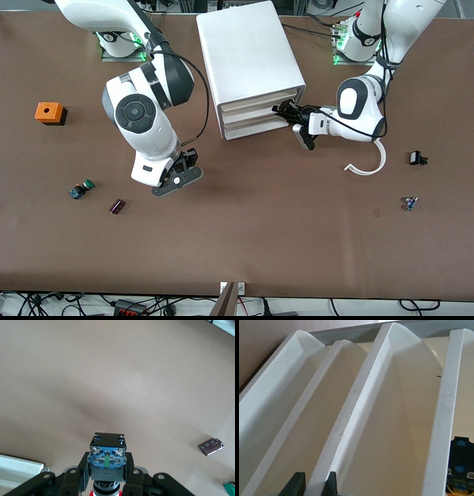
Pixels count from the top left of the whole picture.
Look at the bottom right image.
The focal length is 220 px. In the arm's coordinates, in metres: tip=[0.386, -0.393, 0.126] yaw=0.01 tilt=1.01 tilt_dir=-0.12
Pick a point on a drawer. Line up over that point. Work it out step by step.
Drawer: at (370, 378)
Where the gripper would land: (275, 470)
Gap right in the image: about 0.069 m
Gap up in the image: about 0.075 m
Image right, in the arm's axes = (cos(yaw), sin(yaw)) = (cos(0.01), sin(0.01)) = (1.000, 0.010)
Image up, in the arm's axes = (-sin(yaw), cos(yaw)) = (-0.010, 1.000)
Move = gap right * image right + gap up * image up = 0.069 * (1.000, 0.010) + 0.075 * (-0.010, 1.000) = (0.068, 0.076) m
Target = tip + move = (0.386, -0.393) + (0.068, 0.076) = (0.454, -0.317) m
Distance to move = sqrt(0.068^2 + 0.076^2) = 0.102 m
Lined up before the move (within 0.02 m)? 0.102 >= 0.02, so no
